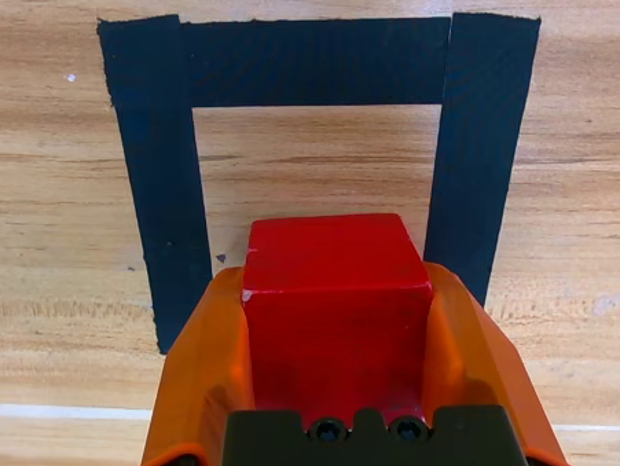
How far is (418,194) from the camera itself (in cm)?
14.6

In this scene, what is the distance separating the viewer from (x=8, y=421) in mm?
198

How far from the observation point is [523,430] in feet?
0.285

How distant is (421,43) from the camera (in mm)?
128

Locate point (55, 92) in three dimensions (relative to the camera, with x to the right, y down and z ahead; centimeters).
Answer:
(-6.5, -3.6, 13.7)

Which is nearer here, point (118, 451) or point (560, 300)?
point (560, 300)

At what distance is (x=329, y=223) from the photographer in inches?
5.69

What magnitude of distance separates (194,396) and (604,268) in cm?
12.2

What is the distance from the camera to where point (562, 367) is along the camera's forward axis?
0.173 meters

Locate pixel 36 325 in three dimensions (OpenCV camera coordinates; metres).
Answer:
(-0.090, 0.030, 0.174)

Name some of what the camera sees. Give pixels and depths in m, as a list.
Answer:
- tape square [307, 58]: 0.131 m
- red cube [334, 312]: 0.116 m

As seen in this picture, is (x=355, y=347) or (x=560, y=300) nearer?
(x=355, y=347)

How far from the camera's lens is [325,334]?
11.8 centimetres

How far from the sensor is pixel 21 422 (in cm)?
19.8

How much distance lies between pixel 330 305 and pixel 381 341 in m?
0.015

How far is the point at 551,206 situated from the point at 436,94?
4.5 centimetres

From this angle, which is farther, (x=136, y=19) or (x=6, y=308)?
(x=6, y=308)
